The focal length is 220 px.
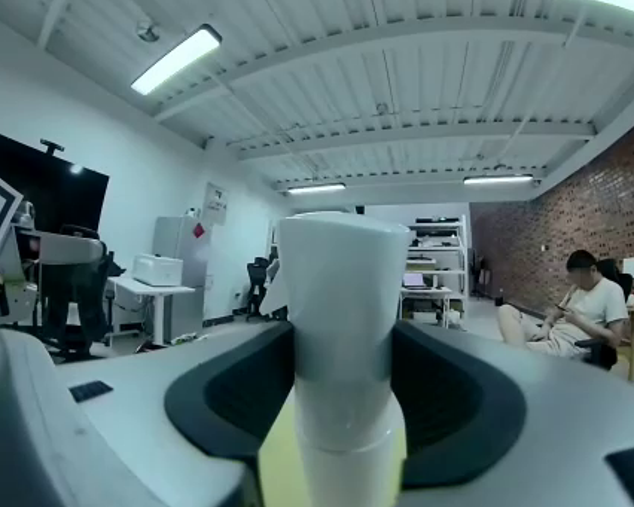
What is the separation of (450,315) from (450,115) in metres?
2.842

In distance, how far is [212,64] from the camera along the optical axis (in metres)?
1.632

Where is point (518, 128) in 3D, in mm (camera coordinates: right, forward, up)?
(2229, 1666, 1307)

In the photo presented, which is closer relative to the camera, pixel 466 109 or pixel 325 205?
pixel 466 109

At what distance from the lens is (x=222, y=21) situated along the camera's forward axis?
3.808ft

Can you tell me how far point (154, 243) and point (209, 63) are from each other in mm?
2159

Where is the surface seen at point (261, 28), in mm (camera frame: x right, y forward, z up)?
(-509, 1248, 1735)

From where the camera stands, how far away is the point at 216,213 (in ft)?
10.766

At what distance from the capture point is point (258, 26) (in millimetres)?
1216

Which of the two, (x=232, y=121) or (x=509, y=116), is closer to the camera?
(x=509, y=116)

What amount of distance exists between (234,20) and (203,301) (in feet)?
9.744

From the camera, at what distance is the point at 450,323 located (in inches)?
122.79

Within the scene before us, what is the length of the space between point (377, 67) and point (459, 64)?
75.1 centimetres

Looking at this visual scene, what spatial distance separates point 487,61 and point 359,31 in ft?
3.849

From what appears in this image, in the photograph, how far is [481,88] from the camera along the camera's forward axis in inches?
58.48

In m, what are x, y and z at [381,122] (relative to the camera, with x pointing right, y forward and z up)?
(0.773, 2.372, 1.585)

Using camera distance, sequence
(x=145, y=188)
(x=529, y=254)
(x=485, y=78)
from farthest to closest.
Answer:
(x=529, y=254)
(x=145, y=188)
(x=485, y=78)

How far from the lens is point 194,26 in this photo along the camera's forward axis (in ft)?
3.850

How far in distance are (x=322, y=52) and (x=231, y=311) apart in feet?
12.341

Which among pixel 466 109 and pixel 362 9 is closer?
pixel 362 9

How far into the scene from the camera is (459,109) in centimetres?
186.5

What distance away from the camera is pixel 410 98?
1873mm

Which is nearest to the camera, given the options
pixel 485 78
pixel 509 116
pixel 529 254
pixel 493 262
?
pixel 485 78
